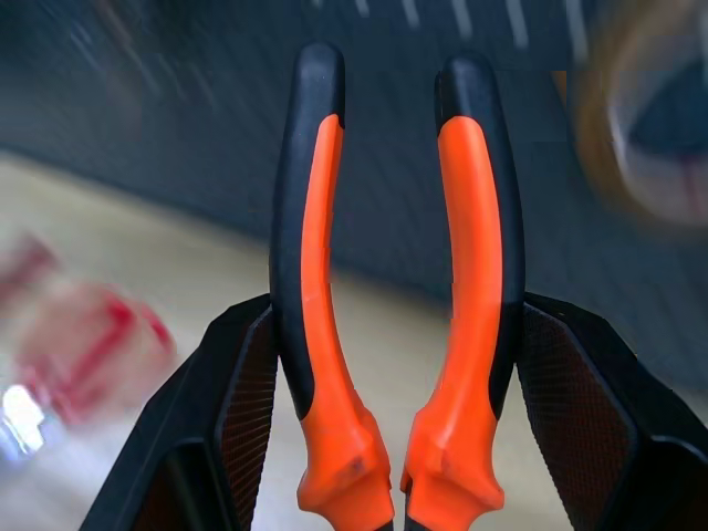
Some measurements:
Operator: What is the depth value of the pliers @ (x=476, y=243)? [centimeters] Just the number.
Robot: 8
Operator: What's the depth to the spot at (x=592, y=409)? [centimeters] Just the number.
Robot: 6
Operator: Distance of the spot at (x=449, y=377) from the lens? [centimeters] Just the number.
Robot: 8
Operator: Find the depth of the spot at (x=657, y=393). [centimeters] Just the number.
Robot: 6
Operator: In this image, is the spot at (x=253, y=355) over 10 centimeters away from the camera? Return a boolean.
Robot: false
